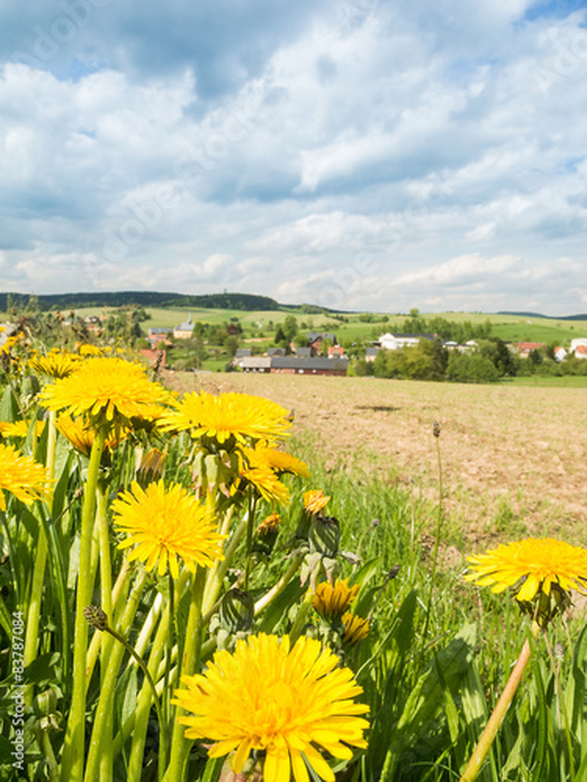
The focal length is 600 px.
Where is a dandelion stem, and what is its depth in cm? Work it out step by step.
Location: (39, 568)
Endpoints: (27, 703), (52, 412)
Size in pixels = √((52 − 27)² + (703 − 412)²) = 292 px
Real size ≈ 11.8 cm
Depth = focal length × real size / size in pixels = 600 × 11.8 / 292 = 24.2 cm
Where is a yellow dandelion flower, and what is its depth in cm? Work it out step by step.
Location: (104, 391)
Endpoints: (41, 394), (165, 390)
Size in pixels = √((165 − 41)² + (394 − 390)²) = 124 px
Real size ≈ 4.3 cm
Depth = focal length × real size / size in pixels = 600 × 4.3 / 124 = 20.8 cm
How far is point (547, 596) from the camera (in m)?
0.184
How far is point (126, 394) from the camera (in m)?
0.206
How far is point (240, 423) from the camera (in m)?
0.197
